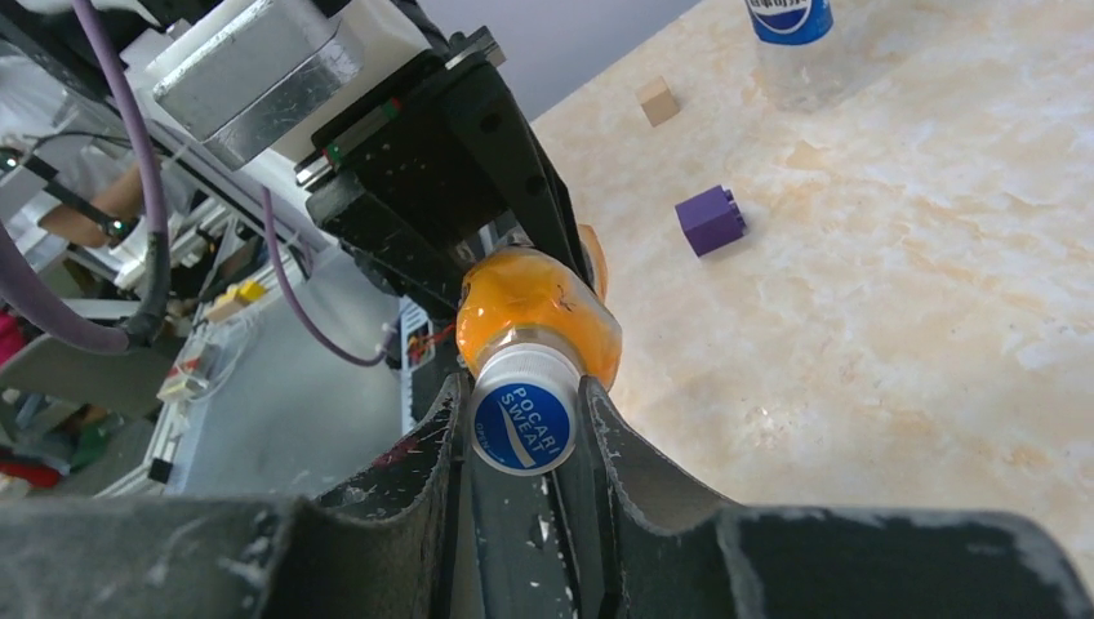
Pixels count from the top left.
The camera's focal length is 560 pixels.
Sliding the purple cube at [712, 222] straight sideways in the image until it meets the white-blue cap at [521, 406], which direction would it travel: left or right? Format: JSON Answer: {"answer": "left"}
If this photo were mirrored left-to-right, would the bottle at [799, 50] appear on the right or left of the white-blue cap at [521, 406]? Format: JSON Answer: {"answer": "left"}
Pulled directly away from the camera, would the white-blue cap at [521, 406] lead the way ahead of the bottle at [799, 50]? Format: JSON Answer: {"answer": "no"}
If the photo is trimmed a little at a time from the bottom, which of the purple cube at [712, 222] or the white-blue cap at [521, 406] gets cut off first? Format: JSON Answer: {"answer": "the white-blue cap"}
